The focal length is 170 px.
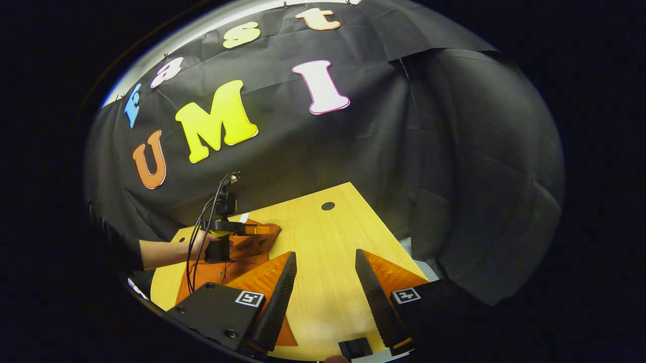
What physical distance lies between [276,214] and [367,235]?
0.418 metres

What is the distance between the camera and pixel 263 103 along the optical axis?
1.796 feet

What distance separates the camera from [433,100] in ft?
1.743

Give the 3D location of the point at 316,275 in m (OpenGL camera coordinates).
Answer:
(-0.018, -0.264, -0.359)

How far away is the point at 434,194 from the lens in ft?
2.403

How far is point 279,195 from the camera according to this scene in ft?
2.453

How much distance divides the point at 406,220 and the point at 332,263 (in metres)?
0.782

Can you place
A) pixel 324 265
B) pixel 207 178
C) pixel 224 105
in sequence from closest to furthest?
pixel 324 265, pixel 224 105, pixel 207 178

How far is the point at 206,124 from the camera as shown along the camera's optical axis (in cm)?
51.5

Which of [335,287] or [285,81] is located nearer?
[335,287]

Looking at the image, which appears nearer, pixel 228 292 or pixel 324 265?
pixel 228 292

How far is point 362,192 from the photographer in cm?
83.3

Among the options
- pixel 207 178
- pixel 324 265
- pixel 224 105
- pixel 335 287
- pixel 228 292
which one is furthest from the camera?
pixel 207 178

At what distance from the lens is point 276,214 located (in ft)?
2.249

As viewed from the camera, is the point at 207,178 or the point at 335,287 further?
the point at 207,178

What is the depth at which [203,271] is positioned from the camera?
387 mm

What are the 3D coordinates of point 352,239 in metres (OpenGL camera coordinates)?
(0.086, -0.183, -0.453)

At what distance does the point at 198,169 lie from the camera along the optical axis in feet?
1.917

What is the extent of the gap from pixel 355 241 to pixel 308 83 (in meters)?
0.699

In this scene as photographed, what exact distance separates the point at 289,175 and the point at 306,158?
0.118 metres

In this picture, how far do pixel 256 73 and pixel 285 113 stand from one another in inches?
10.58

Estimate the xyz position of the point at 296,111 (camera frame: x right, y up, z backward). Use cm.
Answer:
(-11.1, 34.2, -59.1)

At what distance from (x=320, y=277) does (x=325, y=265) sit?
0.044 m
